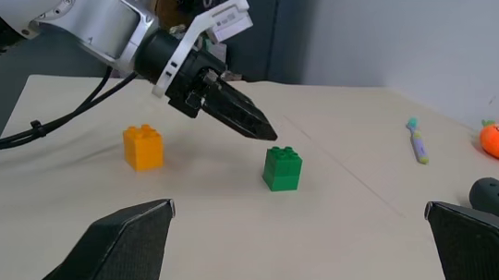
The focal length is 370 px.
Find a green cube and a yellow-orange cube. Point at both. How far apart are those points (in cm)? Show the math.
Green cube: at (284, 163), depth ~ 37.9 cm
Yellow-orange cube: at (144, 147), depth ~ 36.8 cm
Gap in the image plane ~ 14.1 cm
Depth gap = 37.9 - 36.8 = 1.1 cm
Straight-line distance = sqrt(gap in the image plane**2 + depth gap**2) = sqrt(14.1**2 + 1.1**2) = 14.1 cm
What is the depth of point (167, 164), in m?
0.397
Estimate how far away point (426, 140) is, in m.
0.622
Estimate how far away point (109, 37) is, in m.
0.303
